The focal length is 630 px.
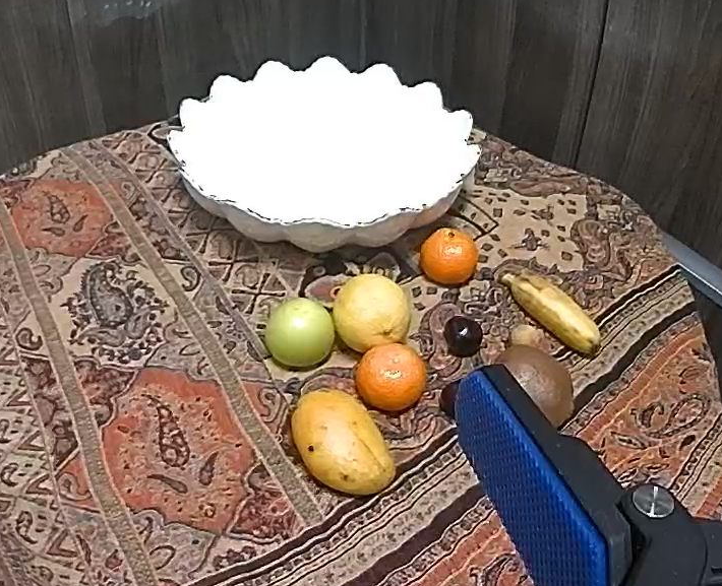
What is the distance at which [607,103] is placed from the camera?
2.101 feet

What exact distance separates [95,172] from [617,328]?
20.51 inches

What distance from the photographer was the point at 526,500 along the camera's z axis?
0.096m

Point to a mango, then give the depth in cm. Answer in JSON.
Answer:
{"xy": [342, 442], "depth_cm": 36.2}

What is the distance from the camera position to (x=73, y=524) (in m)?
0.324

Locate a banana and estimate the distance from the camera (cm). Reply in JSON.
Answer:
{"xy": [553, 312], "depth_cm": 46.8}

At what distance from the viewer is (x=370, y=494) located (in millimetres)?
363

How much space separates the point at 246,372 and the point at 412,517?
156 millimetres

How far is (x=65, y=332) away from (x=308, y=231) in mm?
200

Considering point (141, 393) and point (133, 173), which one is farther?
point (133, 173)

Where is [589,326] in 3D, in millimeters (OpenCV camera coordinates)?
(174, 30, 454)

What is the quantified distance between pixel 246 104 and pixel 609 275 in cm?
40.2

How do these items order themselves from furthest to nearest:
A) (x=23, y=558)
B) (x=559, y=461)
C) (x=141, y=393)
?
(x=141, y=393), (x=23, y=558), (x=559, y=461)

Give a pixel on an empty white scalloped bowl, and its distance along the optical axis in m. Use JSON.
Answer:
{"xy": [321, 152], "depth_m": 0.628}

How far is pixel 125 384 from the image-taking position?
409 millimetres

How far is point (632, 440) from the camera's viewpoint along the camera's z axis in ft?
1.329

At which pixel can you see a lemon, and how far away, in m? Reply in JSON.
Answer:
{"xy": [370, 312], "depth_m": 0.424}

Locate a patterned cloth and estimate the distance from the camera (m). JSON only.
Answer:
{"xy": [106, 366], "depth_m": 0.417}

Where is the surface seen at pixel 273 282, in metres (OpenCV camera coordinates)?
(-0.071, -0.008, 0.503)

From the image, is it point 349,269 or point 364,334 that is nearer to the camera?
point 364,334

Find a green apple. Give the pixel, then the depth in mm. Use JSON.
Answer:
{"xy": [299, 332], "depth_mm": 422}

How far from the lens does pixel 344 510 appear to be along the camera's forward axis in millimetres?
361

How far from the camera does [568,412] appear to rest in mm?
396
